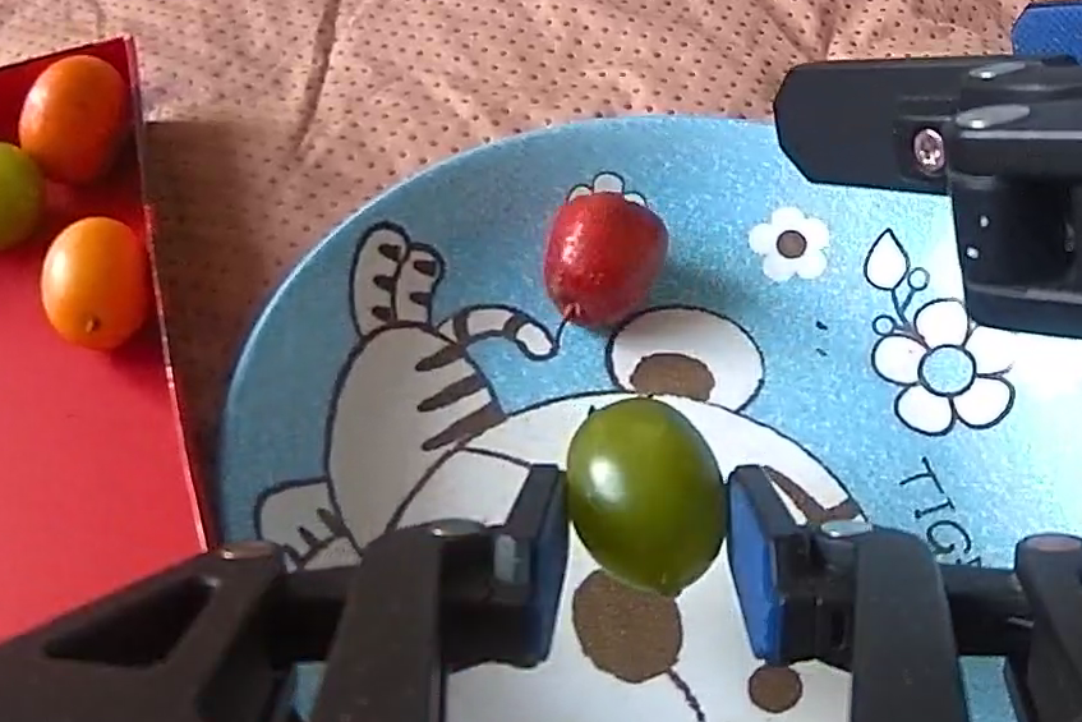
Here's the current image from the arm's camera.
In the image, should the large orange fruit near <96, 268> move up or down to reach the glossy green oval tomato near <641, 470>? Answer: down
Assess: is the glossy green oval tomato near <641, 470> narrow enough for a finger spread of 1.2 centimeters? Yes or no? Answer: no
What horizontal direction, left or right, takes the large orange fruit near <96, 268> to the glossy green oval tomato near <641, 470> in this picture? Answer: right
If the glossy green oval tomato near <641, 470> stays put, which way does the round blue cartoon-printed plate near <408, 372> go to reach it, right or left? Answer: right
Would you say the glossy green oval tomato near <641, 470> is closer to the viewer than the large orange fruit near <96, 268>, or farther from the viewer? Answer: closer
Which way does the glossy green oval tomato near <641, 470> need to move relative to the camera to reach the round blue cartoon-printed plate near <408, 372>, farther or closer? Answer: farther
